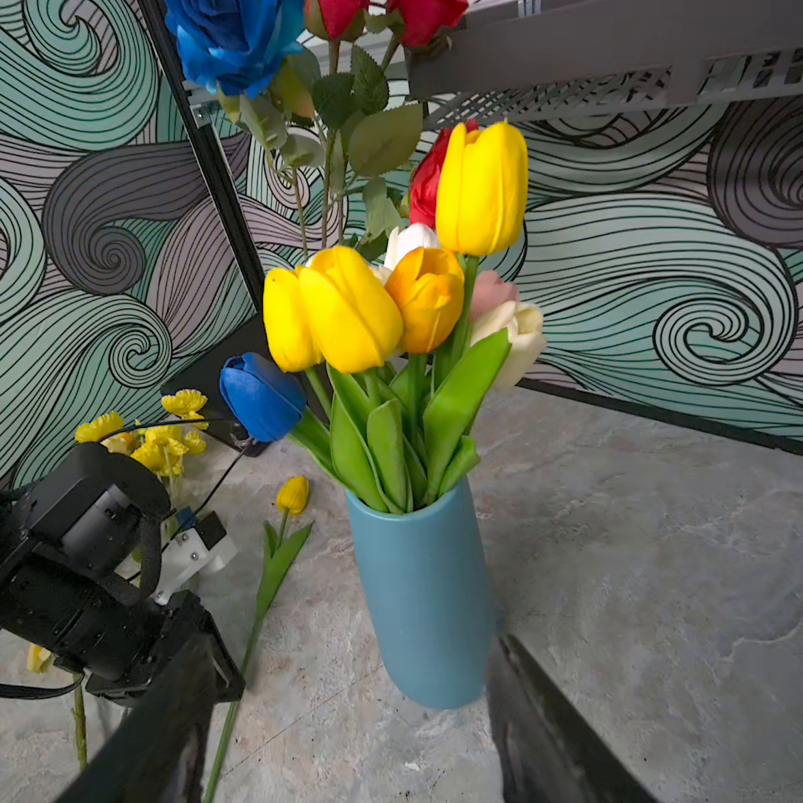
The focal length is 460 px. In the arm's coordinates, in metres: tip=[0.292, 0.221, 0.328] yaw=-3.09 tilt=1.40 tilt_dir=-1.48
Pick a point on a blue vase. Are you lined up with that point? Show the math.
Blue vase: at (422, 550)
Going straight down, the gripper lands: below the picture
Offset right in the picture ≈ 0.014 m
Offset up in the picture ≈ 0.118 m
Picture right, in the arm's axes = (cos(yaw), sin(yaw)) = (cos(-3.09), sin(-3.09)) = (-0.999, -0.052)
Picture up, in the arm's axes = (-sin(yaw), cos(yaw)) = (0.052, -0.999)
Move = offset right * picture right + offset up * picture up = 0.014 * (-0.999, -0.052) + 0.118 * (0.052, -0.999) = (-0.008, -0.119) m
New position = tip + move = (0.292, 0.221) + (-0.008, -0.119) = (0.284, 0.102) m
Distance to move = sqrt((-0.008)^2 + (-0.119)^2) = 0.119 m
Lined up (within 0.02 m)? 0.119 >= 0.02, so no
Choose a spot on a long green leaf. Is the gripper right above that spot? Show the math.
Long green leaf: at (449, 413)
Going straight down, the gripper lands: below the picture
Offset right in the picture ≈ 0.038 m
Offset up in the picture ≈ 0.118 m
Picture right, in the arm's axes = (cos(yaw), sin(yaw)) = (cos(-3.09), sin(-3.09)) = (-0.999, -0.052)
Picture up, in the arm's axes = (-sin(yaw), cos(yaw)) = (0.052, -0.999)
Move = offset right * picture right + offset up * picture up = 0.038 * (-0.999, -0.052) + 0.118 * (0.052, -0.999) = (-0.032, -0.120) m
New position = tip + move = (0.292, 0.221) + (-0.032, -0.120) = (0.260, 0.101) m
Distance to move = sqrt((-0.032)^2 + (-0.120)^2) = 0.124 m
Lined up (within 0.02 m)? 0.124 >= 0.02, so no
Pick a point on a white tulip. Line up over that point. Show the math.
White tulip: at (513, 316)
Going straight down, the gripper lands: below the picture
Offset right in the picture ≈ 0.070 m
Offset up in the picture ≈ 0.130 m
Picture right, in the arm's axes = (cos(yaw), sin(yaw)) = (cos(-3.09), sin(-3.09)) = (-0.999, -0.052)
Picture up, in the arm's axes = (-sin(yaw), cos(yaw)) = (0.052, -0.999)
Move = offset right * picture right + offset up * picture up = 0.070 * (-0.999, -0.052) + 0.130 * (0.052, -0.999) = (-0.063, -0.134) m
New position = tip + move = (0.292, 0.221) + (-0.063, -0.134) = (0.229, 0.087) m
Distance to move = sqrt((-0.063)^2 + (-0.134)^2) = 0.148 m
Lined up already (within 0.02 m)? 0.148 >= 0.02, so no
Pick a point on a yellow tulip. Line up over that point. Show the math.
Yellow tulip: at (485, 166)
Going straight down, the gripper lands: below the picture
Offset right in the picture ≈ 0.062 m
Offset up in the picture ≈ 0.133 m
Picture right, in the arm's axes = (cos(yaw), sin(yaw)) = (cos(-3.09), sin(-3.09)) = (-0.999, -0.052)
Picture up, in the arm's axes = (-sin(yaw), cos(yaw)) = (0.052, -0.999)
Move = offset right * picture right + offset up * picture up = 0.062 * (-0.999, -0.052) + 0.133 * (0.052, -0.999) = (-0.055, -0.136) m
New position = tip + move = (0.292, 0.221) + (-0.055, -0.136) = (0.237, 0.085) m
Distance to move = sqrt((-0.055)^2 + (-0.136)^2) = 0.147 m
Lined up already (within 0.02 m)? 0.147 >= 0.02, so no
